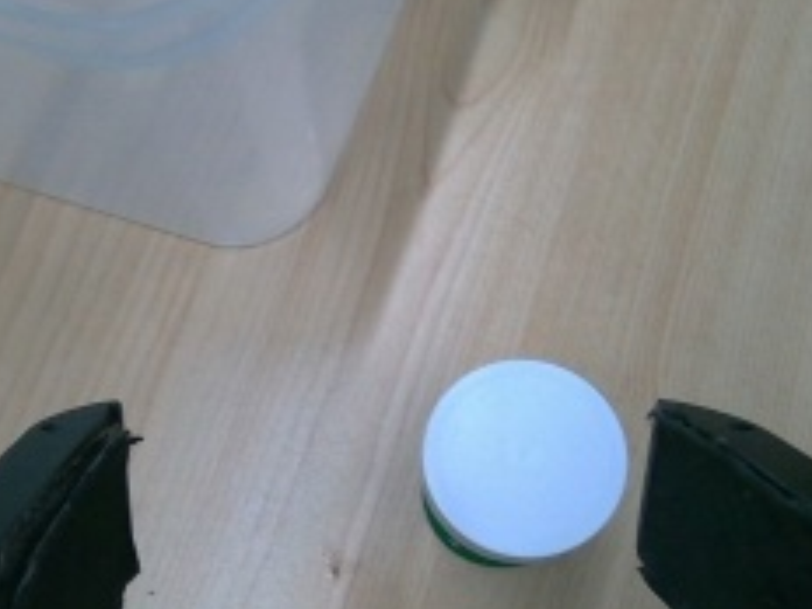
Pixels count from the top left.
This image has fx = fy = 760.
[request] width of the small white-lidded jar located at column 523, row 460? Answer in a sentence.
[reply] I'd put it at 4.1 centimetres.
